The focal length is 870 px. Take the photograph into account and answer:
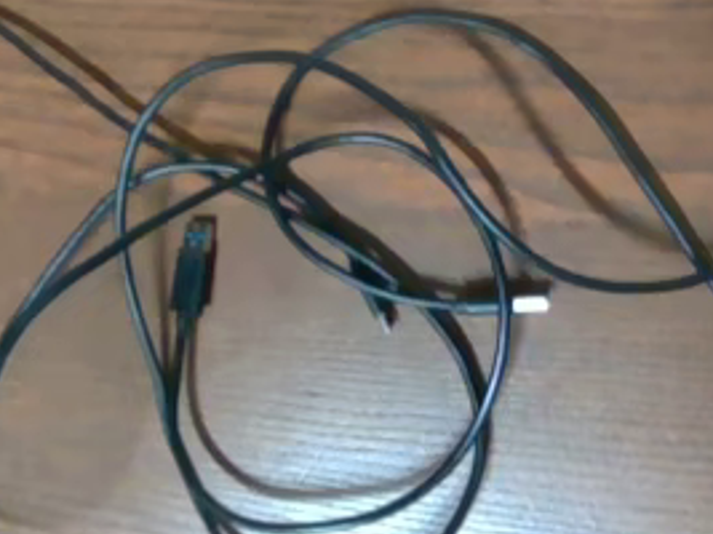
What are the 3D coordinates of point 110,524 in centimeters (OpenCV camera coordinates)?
(-11.0, 11.6, 38.9)

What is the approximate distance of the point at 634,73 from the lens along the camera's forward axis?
32.9 cm

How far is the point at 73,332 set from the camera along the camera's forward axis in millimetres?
393

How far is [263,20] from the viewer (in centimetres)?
36.9

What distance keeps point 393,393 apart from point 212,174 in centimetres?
12.1

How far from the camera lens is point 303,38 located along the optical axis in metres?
0.364

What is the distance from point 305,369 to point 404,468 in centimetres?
5.8

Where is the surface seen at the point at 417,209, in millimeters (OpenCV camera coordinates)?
(25, -23, 351)

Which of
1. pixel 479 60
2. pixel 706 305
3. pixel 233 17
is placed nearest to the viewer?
pixel 706 305

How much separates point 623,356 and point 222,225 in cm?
17.4

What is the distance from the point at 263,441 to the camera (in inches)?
14.54

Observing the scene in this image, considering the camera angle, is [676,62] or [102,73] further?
[102,73]

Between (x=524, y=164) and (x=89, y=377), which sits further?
(x=89, y=377)

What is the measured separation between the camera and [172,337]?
38.1 cm

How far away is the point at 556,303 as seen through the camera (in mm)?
337

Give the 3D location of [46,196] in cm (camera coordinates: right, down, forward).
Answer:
(-14.0, -3.2, 39.7)

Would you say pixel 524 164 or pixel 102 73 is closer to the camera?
pixel 524 164

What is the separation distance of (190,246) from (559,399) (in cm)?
16.6

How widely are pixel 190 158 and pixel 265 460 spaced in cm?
13.3

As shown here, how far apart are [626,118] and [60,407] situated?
275 mm

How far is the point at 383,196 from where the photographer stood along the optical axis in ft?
1.165

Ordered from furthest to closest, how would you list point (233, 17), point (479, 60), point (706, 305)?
point (233, 17) → point (479, 60) → point (706, 305)

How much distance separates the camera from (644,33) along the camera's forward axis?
1.076ft
